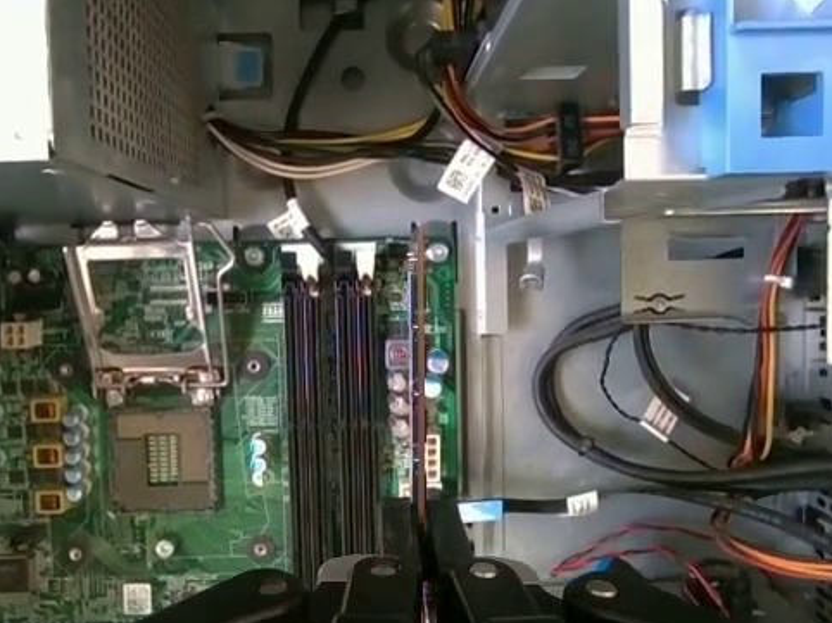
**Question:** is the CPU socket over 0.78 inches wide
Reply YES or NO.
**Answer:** YES.

